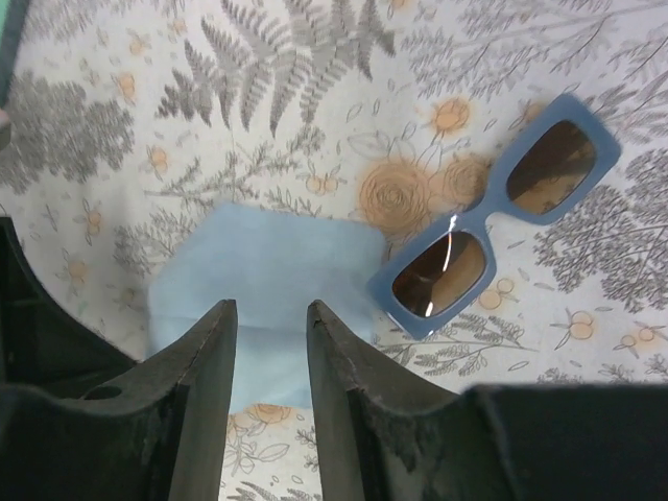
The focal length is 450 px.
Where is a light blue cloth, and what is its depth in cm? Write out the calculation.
Location: (263, 258)
Opposite edges: (246, 405), (274, 213)
Size in pixels = √((274 − 246)² + (405 − 213)²) = 194 px
Physical size ≈ 11.8 cm
Depth = focal length × physical size / size in pixels = 450 × 11.8 / 194 = 27.4 cm
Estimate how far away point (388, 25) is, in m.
0.270
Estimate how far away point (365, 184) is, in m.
0.268
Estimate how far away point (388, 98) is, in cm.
26.7
